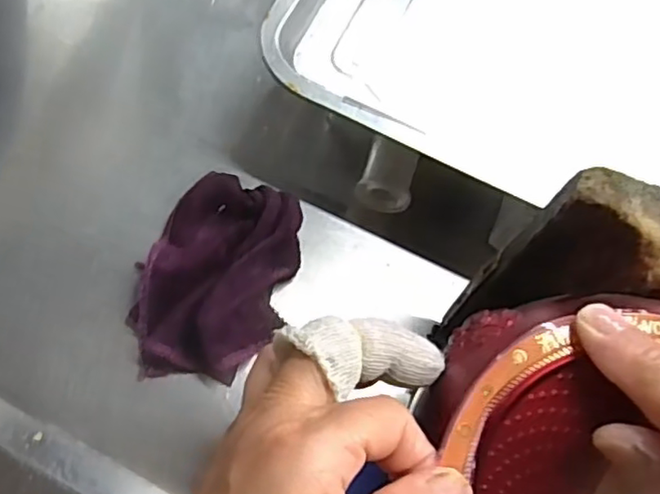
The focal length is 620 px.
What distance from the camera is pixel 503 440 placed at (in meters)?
0.223

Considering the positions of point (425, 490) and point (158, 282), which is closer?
point (425, 490)

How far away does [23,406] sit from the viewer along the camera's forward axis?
30.1 cm

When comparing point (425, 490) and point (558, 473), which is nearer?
point (425, 490)

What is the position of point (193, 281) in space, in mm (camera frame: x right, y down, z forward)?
(-73, 19, 319)

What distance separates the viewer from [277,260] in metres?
0.340

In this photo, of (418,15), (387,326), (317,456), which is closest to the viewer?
(317,456)

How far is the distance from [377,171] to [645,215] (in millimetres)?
144

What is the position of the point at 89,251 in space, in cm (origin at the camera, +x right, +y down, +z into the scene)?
(-14.2, 0.3, 34.5)

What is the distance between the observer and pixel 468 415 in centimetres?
22.0

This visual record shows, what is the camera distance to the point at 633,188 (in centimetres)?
25.4

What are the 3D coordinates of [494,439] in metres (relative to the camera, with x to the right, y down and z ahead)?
(0.054, 0.067, 0.223)

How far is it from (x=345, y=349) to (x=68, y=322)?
0.182 metres

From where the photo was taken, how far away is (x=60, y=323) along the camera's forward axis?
324mm

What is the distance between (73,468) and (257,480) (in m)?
0.158

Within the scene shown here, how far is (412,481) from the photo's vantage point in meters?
0.202

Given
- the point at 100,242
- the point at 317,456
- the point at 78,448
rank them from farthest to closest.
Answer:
1. the point at 100,242
2. the point at 78,448
3. the point at 317,456

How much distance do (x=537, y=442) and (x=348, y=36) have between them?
0.247 metres

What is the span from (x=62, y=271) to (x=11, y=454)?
0.105 metres

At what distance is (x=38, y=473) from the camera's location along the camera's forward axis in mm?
282

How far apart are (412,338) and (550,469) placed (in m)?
0.063

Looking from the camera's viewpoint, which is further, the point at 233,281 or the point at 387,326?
the point at 233,281

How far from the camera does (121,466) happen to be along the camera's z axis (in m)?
0.303
